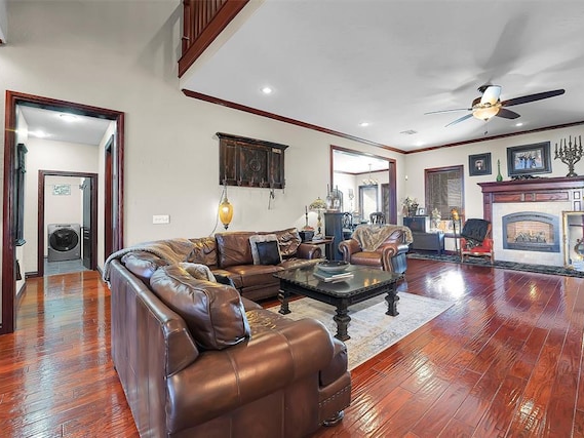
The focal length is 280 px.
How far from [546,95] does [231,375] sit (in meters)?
4.47

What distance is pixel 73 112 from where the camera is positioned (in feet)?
11.2

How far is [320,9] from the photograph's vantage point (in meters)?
2.43

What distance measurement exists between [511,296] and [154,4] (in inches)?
243

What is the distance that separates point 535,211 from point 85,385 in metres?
7.83

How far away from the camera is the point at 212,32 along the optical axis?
3088mm

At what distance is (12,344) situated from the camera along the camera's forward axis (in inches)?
106

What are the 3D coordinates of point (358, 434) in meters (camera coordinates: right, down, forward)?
(0.36, 1.15, 1.48)

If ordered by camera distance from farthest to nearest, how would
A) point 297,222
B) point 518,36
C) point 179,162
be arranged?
point 297,222 > point 179,162 > point 518,36

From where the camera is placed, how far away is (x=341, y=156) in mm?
8145

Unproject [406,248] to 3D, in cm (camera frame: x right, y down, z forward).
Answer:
(199, 51, 477)

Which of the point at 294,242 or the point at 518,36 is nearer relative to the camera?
the point at 518,36

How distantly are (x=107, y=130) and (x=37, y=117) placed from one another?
0.93 m

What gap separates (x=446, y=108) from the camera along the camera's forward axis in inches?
186

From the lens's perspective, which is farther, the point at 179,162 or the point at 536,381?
the point at 179,162

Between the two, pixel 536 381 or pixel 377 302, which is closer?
pixel 536 381

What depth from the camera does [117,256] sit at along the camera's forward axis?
7.12 feet

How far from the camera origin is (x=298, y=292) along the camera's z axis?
3.01m

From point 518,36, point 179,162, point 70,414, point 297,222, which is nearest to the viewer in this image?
point 70,414

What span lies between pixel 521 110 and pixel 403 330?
4.76 metres

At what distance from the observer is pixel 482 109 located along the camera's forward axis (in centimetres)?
368

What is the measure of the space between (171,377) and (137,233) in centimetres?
313

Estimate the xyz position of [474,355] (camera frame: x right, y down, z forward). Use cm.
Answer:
(150, 112, 226)
